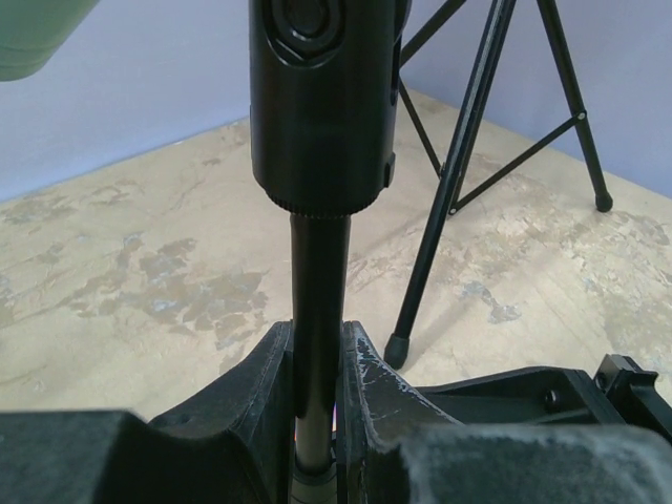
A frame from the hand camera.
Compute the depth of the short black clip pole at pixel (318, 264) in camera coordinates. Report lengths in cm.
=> 9.2 cm, roughly.
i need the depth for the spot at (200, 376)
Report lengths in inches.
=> Looks like 13.6 in.
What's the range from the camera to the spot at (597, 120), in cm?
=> The camera is 62.2 cm from the spot at (597, 120).
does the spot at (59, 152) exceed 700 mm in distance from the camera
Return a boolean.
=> False
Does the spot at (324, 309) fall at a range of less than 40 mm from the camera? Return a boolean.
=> False
